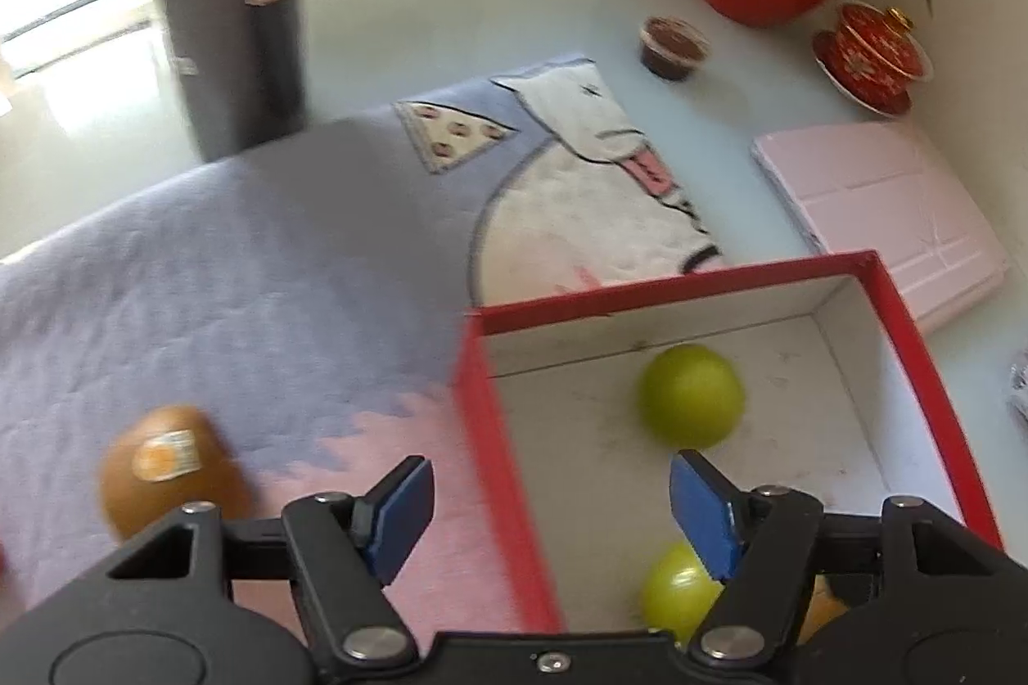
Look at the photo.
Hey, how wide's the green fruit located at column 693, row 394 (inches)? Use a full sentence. The green fruit located at column 693, row 394 has a width of 2 in.
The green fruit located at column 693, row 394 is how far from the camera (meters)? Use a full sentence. Along the camera's viewing axis, the green fruit located at column 693, row 394 is 0.26 m out.
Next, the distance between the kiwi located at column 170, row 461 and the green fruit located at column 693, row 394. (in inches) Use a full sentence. The estimated distance from the green fruit located at column 693, row 394 to the kiwi located at column 170, row 461 is 8 in.
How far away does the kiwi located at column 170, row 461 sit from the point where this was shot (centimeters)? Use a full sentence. The camera is separated from the kiwi located at column 170, row 461 by 19 cm.
